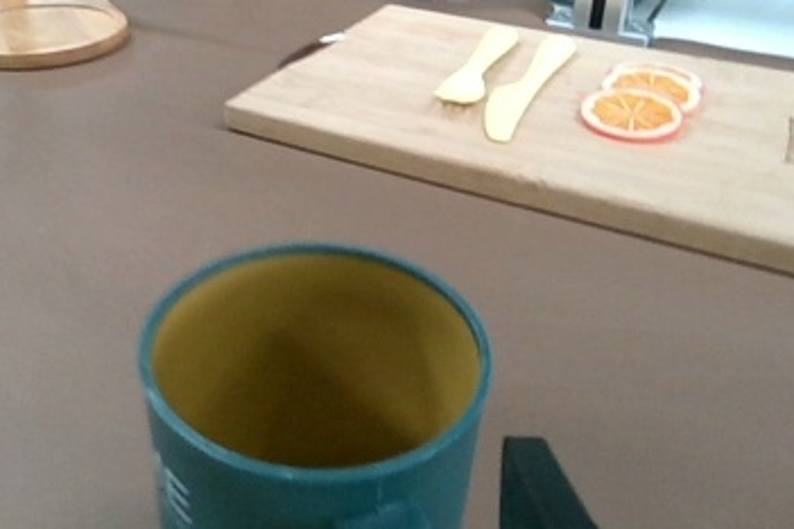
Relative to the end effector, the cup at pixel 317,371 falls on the right.
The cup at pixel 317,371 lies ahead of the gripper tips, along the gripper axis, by 0.071 meters.
